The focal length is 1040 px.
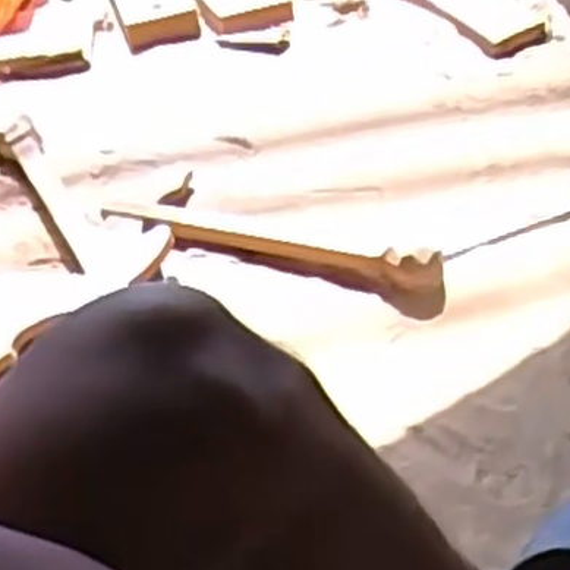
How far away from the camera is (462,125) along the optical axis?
1.247 m

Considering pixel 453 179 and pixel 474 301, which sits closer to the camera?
pixel 474 301

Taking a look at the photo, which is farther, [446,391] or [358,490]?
[446,391]

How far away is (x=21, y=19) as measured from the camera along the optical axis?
4.955 ft

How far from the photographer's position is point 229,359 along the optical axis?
38.6 cm

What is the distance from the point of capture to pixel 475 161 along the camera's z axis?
1.198 m

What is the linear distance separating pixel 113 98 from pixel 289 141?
32.9cm

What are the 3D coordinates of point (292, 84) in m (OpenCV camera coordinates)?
(0.011, -0.274, 1.437)

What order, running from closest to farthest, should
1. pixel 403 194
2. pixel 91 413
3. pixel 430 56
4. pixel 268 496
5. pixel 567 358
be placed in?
1. pixel 91 413
2. pixel 268 496
3. pixel 567 358
4. pixel 403 194
5. pixel 430 56

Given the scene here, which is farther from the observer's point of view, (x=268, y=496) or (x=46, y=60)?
(x=46, y=60)

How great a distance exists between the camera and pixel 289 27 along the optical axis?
4.669 feet

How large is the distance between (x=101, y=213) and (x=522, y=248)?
456 millimetres

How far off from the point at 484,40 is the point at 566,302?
495 millimetres

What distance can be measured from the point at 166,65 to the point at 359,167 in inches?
15.01

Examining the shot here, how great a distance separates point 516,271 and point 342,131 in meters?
0.295

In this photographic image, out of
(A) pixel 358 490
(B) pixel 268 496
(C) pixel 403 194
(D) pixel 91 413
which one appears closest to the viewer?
(D) pixel 91 413

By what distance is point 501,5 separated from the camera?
142.4 centimetres

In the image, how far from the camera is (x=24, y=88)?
1.410 metres

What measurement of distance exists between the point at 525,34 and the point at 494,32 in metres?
0.078

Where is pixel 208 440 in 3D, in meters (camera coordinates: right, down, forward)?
(-0.028, 0.057, 0.382)

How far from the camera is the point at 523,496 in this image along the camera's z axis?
869 mm

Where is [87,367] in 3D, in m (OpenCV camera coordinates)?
(-0.072, 0.030, 0.387)

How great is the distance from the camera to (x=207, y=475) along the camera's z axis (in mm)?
389
